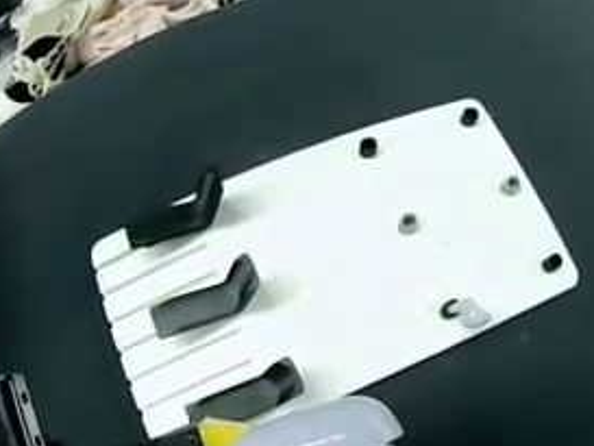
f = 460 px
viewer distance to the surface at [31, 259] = 12 inches
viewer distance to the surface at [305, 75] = 14 inches
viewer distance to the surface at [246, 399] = 9 inches
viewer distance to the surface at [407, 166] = 12 inches
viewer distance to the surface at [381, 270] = 11 inches
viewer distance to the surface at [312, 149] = 12 inches
